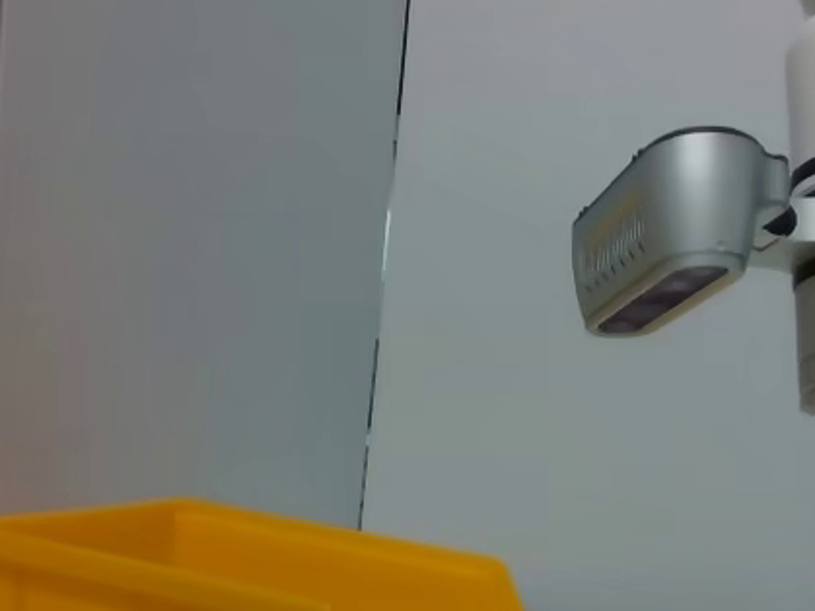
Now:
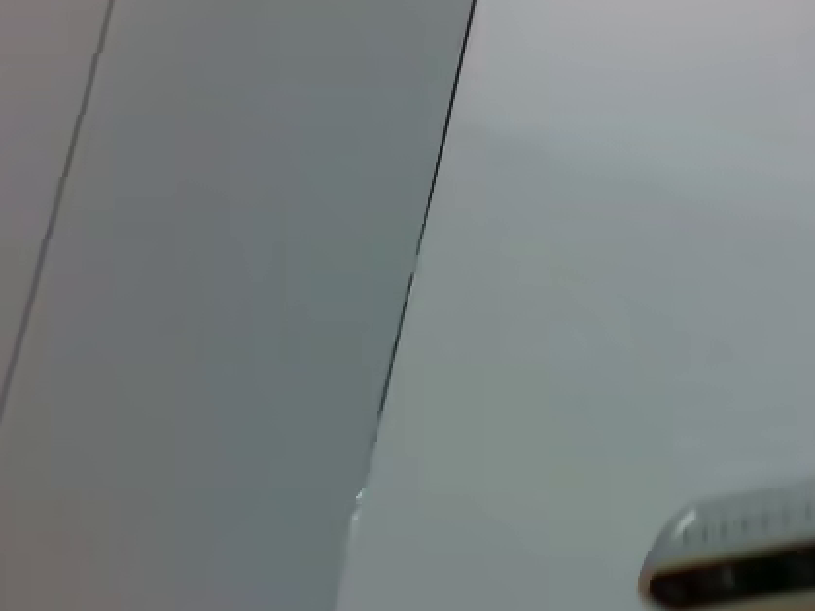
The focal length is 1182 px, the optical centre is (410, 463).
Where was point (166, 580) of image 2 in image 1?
[204, 269]
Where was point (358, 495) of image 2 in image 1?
[390, 170]
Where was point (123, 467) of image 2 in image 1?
[137, 150]
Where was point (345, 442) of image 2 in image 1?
[368, 112]
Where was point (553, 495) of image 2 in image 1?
[593, 141]
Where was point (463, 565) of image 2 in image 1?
[507, 229]
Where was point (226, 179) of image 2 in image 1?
out of view
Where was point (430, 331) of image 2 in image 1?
out of view
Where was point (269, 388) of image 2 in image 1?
[277, 55]
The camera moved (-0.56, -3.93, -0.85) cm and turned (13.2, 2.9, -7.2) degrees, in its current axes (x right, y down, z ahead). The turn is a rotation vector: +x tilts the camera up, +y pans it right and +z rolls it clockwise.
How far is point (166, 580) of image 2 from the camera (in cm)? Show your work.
Match in image 1: (204, 269)
Lens distortion: small
Without the rotation = (204, 269) rotated by (-13.2, -2.9, 7.2) degrees = (154, 514)
Shift in y = 514 - 580 = -66 px
Pixels from centre = 514 - 463 = 51 px
Depth = (focal length * move down - pixels from centre * move ahead) / shift = (1182 * (-3.93) - 51 * (-0.85)) / (-66) = (-4645.26 - (-43.35)) / (-66) = -4601.91 / (-66) = 69.7 cm
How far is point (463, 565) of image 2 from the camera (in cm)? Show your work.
Match in image 1: (507, 229)
Lens distortion: small
Without the rotation = (507, 229) rotated by (-13.2, -2.9, 7.2) degrees = (457, 514)
Shift in y = 514 - 565 = -51 px
Pixels from centre = 514 - 463 = 51 px
Depth = (focal length * move down - pixels from centre * move ahead) / shift = (1182 * (-3.93) - 51 * (-0.85)) / (-51) = (-4645.26 - (-43.35)) / (-51) = -4601.91 / (-51) = 90.2 cm
